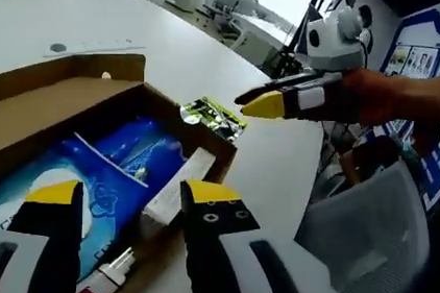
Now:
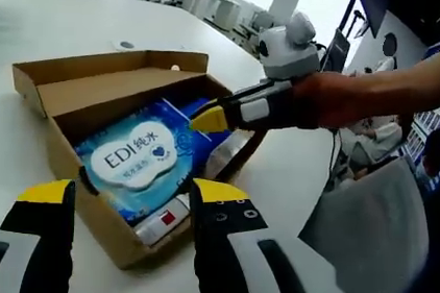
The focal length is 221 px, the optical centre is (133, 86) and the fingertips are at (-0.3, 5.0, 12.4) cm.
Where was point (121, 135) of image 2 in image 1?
[19, 192]
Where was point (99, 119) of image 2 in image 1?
out of view
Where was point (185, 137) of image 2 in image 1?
[104, 189]
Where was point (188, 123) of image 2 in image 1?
[112, 167]
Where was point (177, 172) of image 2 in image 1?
[95, 242]
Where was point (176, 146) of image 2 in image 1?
[93, 203]
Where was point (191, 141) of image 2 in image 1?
[114, 194]
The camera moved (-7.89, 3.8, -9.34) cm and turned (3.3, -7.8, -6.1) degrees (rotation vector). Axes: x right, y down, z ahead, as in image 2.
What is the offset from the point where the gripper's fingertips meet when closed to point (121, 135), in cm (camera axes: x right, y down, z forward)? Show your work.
In image 1: (19, 192)
Lens distortion: too large to triangulate
Depth: about 27.0 cm
Right of the camera: about -1.6 cm
Down from the camera: about 6.1 cm
Offset = (right, down, depth) - fingertips = (-1.6, 6.1, 27.0) - (-0.3, 5.0, 12.4) = (-1.3, 1.1, 14.6) cm
Would the fingertips close on that exact spot? no
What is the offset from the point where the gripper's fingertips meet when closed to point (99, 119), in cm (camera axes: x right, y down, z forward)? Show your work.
In image 1: out of view, so can't triangulate
Depth: about 25.7 cm
Right of the camera: about -4.1 cm
Down from the camera: about 3.9 cm
Offset = (right, down, depth) - fingertips = (-4.1, 3.9, 25.7) - (-0.3, 5.0, 12.4) = (-3.8, -1.1, 13.3) cm
Would the fingertips close on that exact spot? no
